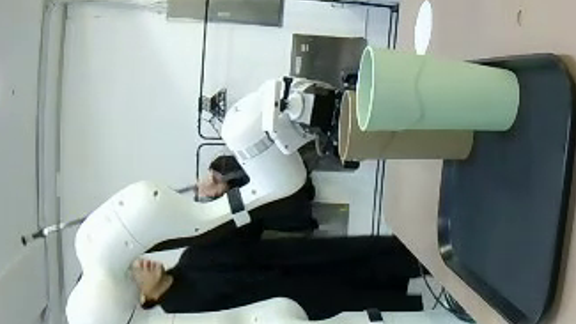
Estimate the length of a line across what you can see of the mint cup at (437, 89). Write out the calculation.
Actual size ≈ 7.1 cm
Endpoints: (437, 59), (437, 130)
Size in pixels = 130 - 59 = 71 px
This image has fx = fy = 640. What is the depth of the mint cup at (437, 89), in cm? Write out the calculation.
Distance from the camera = focal length * actual size / size in pixels = 640 * 7.1 / 71 = 64.0 cm
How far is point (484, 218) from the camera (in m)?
0.72
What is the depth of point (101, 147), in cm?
381.2
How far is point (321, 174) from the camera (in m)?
4.50
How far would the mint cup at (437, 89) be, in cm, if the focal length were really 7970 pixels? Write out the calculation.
Distance from the camera = focal length * actual size / size in pixels = 7970 * 7.1 / 71 = 797.0 cm
